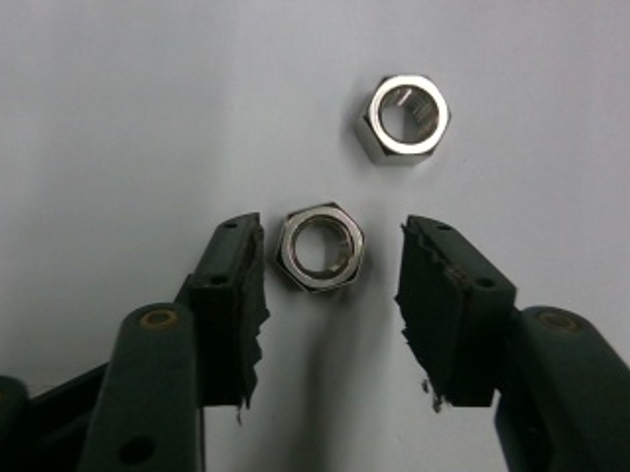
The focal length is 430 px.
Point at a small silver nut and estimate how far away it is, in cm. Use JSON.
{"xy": [408, 93], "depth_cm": 11.2}
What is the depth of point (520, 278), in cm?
11.9
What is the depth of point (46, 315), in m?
0.110
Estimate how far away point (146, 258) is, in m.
0.112
